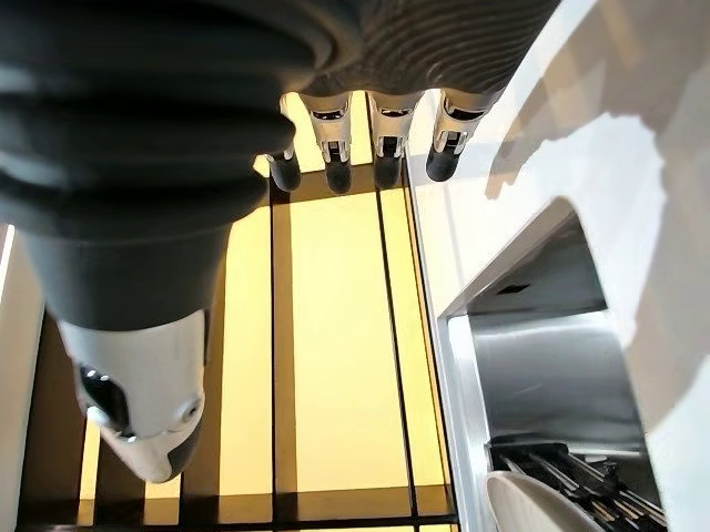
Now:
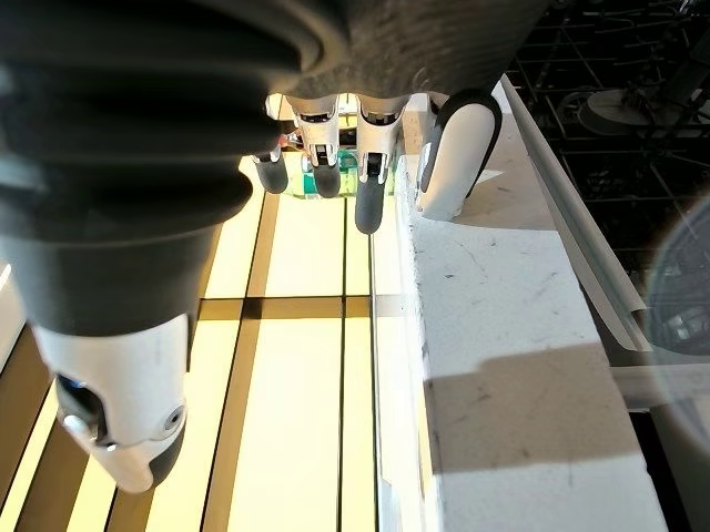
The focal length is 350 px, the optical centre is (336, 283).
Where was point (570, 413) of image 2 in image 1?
out of view
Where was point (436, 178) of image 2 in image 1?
moved
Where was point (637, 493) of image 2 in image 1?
out of view
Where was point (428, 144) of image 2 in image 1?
moved
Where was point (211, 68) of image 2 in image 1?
on the gripper
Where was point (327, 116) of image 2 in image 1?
moved
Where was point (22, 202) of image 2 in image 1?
on the gripper
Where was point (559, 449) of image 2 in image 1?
out of view
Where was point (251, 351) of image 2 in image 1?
[290, 247]
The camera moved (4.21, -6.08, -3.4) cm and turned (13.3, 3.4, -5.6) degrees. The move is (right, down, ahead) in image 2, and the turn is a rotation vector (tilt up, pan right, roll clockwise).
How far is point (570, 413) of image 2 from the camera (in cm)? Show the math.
In image 1: out of view, so can't triangulate
Depth ≈ 8.5 cm
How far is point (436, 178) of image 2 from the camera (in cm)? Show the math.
In image 1: it moved, so can't triangulate
Depth ≈ 10.1 cm
